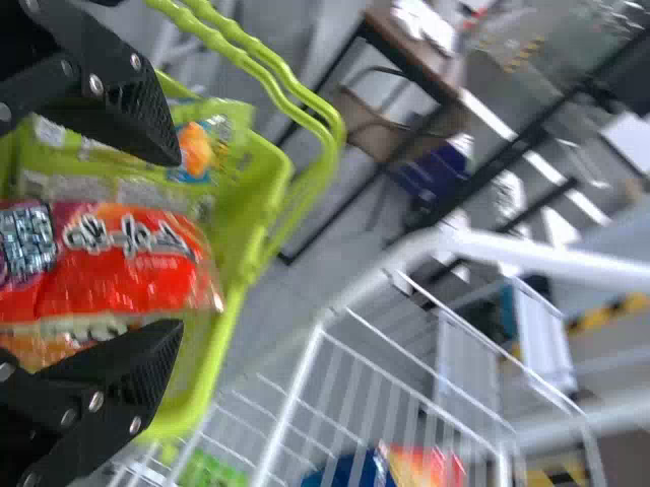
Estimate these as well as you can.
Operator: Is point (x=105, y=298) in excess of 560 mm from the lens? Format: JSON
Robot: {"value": false}
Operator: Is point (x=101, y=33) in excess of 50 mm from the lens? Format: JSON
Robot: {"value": true}
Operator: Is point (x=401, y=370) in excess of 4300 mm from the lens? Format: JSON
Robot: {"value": false}
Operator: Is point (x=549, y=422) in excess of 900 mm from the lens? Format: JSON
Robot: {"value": false}
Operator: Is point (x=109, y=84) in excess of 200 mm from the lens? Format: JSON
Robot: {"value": false}
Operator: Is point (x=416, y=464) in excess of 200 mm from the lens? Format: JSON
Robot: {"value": true}
